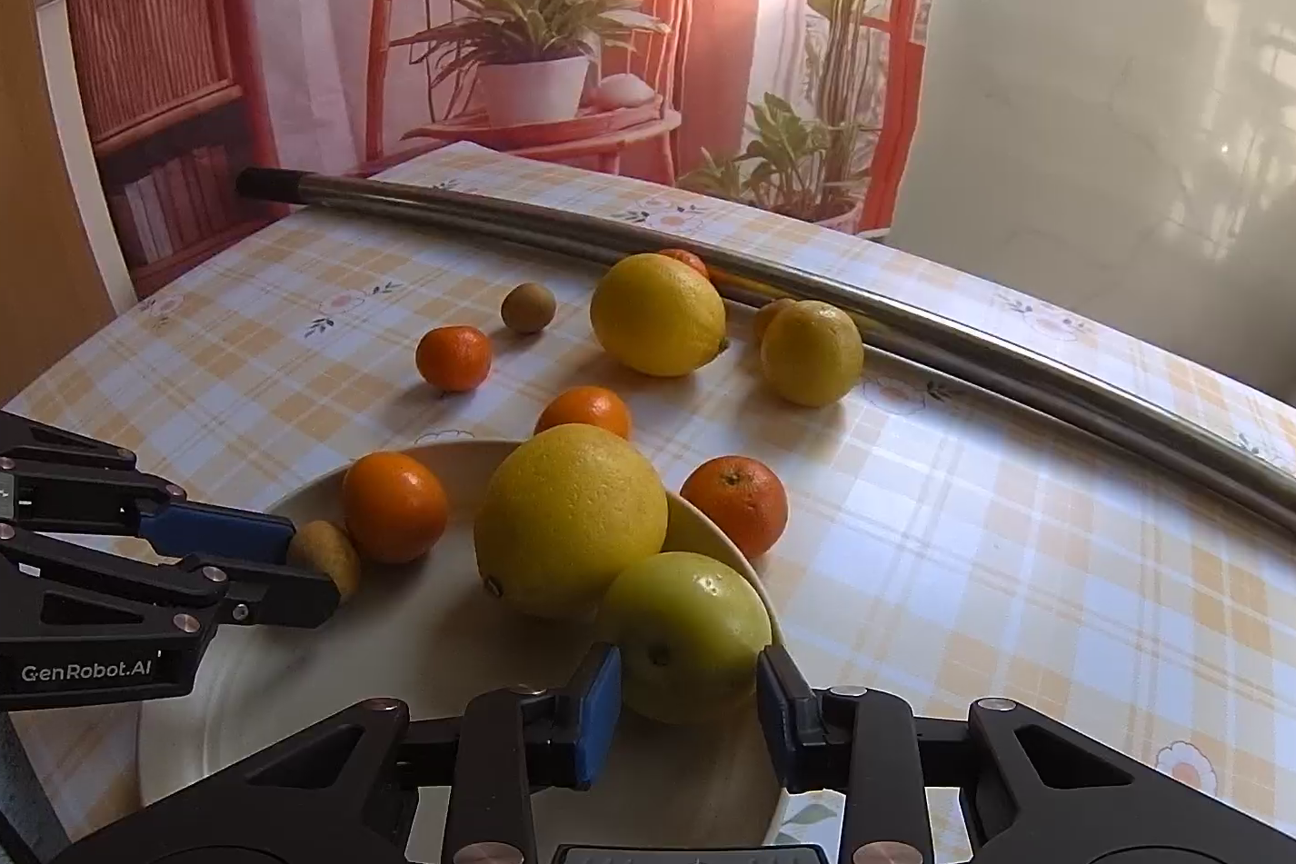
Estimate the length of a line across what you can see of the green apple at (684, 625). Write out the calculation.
Actual span ≈ 4.5 cm
Edges: (662, 552), (715, 722)
Apparent span = √((715 − 662)² + (722 − 552)²) = 178 px
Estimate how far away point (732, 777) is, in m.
0.173
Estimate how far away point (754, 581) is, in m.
0.202
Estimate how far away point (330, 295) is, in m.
0.368
